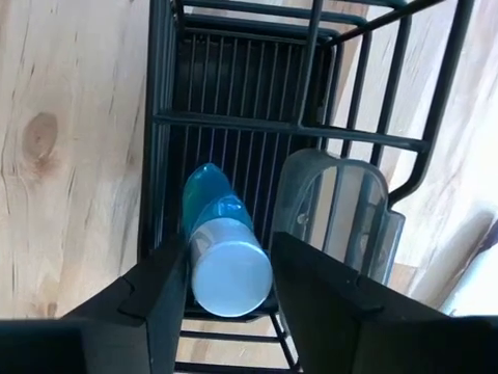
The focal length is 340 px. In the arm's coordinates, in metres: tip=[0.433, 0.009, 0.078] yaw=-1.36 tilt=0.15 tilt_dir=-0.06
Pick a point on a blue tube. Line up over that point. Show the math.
Blue tube: at (217, 244)
Spot straight below the gripper: (235, 243)
Offset right in the image ≈ -0.009 m
Offset up in the image ≈ 0.008 m
Image right, in the arm's axes = (cos(yaw), sin(yaw)) = (cos(-1.36), sin(-1.36)) = (0.209, -0.978)
Image up, in the arm's axes = (-sin(yaw), cos(yaw)) = (0.978, 0.209)
Move = offset right × image right + offset up × image up = -0.009 × (0.209, -0.978) + 0.008 × (0.978, 0.209) = (0.006, 0.010) m
Goal = tip + move = (0.433, 0.009) + (0.006, 0.010) = (0.439, 0.019) m
Length of the move = √(0.006² + 0.010²) = 0.012 m
Lined up before moving (within 0.02 m)? 0.012 < 0.02, so yes
